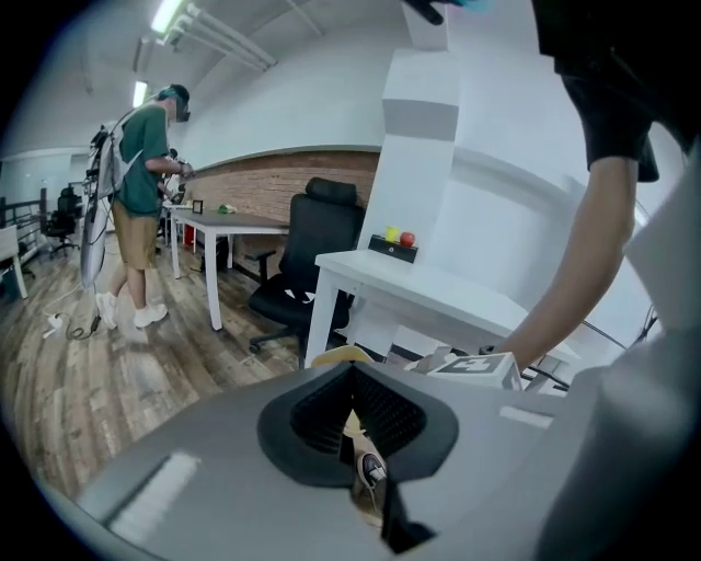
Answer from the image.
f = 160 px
the black office chair at (312, 273) vs the yellow button box at (392, 236) farther:
the black office chair
the point at (259, 242) depth from viewpoint:
1.74 metres
distance between the point at (425, 343) and the black office chair at (312, 273):
0.97 metres
the point at (259, 242) to the yellow button box at (392, 236) dist:
1.56 metres
nearer the camera, the point at (251, 212) or the point at (417, 227):
the point at (417, 227)
farther of the point at (267, 364) and the point at (358, 164):
the point at (358, 164)
the point at (359, 315) depth from viewpoint:
1.11 metres
